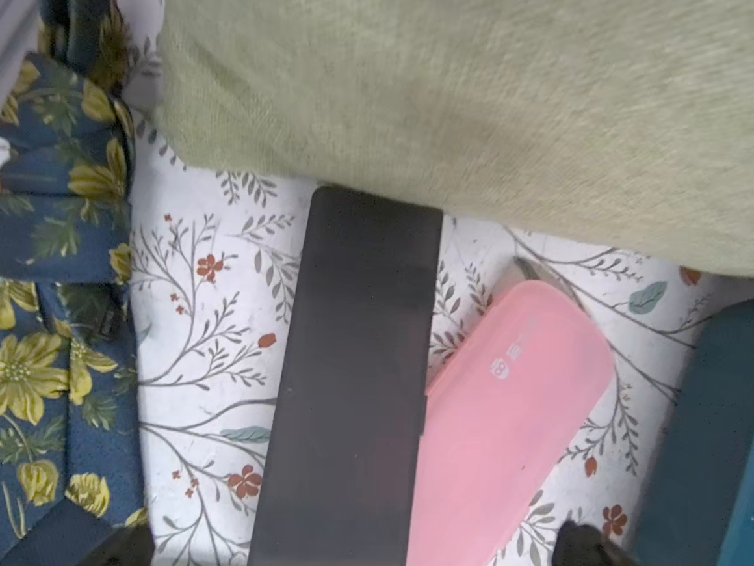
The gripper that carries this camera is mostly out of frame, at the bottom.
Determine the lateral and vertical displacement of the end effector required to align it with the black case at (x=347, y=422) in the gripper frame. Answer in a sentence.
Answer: In the gripper's frame, pointing the fingers straight at the black case at (x=347, y=422) calls for a shift of 0.9 centimetres to the left and 4.6 centimetres down.
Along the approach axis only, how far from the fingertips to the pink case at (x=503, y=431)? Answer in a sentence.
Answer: Moving straight along its axis, the tool tip reaches the level of the pink case at (x=503, y=431) after 11.2 centimetres.
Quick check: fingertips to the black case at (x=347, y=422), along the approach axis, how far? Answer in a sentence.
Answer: Along the gripper's pointing direction, the black case at (x=347, y=422) lies ahead of the fingertips by 9.1 centimetres.
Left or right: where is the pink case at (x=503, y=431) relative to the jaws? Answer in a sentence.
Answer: Aligning the TCP with the pink case at (x=503, y=431) requires a shift to the right.
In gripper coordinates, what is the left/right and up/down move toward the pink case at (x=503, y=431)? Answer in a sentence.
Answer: Aligning the claw with the pink case at (x=503, y=431) in the end effector's frame takes 7.1 centimetres to the right and 7.0 centimetres down.
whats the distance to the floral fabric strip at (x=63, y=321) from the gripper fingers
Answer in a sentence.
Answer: The floral fabric strip at (x=63, y=321) is located 17.3 centimetres from the end effector's fingertips.
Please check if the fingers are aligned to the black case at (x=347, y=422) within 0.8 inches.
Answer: No.
